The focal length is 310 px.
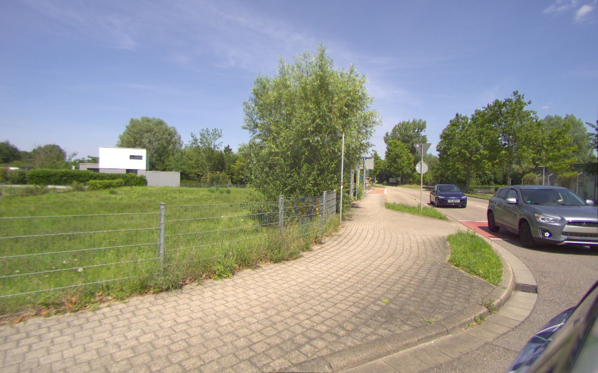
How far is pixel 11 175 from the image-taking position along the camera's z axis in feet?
152

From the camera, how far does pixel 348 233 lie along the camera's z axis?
8433 millimetres

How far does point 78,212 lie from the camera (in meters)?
18.1

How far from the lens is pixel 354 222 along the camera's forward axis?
10575mm

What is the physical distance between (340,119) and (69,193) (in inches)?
1266

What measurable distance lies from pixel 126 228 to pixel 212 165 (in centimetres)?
6629

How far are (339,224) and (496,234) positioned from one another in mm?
4996

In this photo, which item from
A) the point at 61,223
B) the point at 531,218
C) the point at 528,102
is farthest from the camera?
the point at 528,102

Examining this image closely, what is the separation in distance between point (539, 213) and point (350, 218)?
5545 mm

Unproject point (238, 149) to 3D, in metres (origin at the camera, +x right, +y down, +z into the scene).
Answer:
(-2.84, -1.63, 15.38)

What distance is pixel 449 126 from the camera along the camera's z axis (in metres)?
49.9

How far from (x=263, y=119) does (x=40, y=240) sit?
834 cm

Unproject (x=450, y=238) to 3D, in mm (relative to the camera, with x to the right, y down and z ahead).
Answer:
(4061, 1404, 8098)

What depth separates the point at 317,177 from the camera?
10998 millimetres

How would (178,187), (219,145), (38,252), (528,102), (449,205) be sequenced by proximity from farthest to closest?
(219,145), (178,187), (528,102), (449,205), (38,252)

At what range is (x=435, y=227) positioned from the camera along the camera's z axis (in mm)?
10813

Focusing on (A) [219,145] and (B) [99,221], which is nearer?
(B) [99,221]

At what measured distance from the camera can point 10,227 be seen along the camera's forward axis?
13339 millimetres

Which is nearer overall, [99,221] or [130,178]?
[99,221]

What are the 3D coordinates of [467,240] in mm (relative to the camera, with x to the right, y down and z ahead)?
(4197, 1344, 7546)

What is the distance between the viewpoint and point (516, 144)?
118 ft

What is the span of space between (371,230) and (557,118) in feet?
224

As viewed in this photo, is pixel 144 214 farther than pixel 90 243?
Yes
